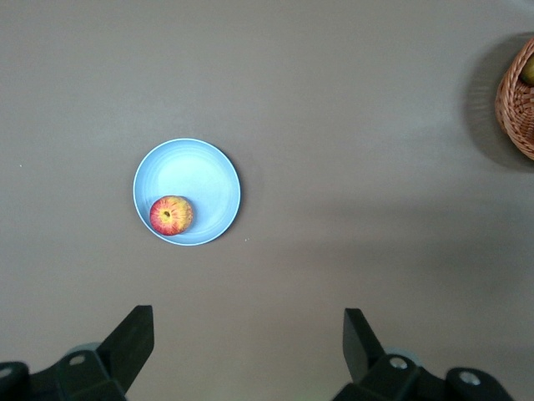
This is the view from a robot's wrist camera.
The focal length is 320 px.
How far must the end effector travel sideways and vertically to aim directly at the small red-and-yellow apple located at 171,212 (centimeters)? Roughly is fine. Just the number. Positive means right and down. -> (-16, -1)
Determine if the end effector, advanced 60 cm along its pointing direction, would still be short of the small red-and-yellow apple located at 171,212. Return a boolean. -> False
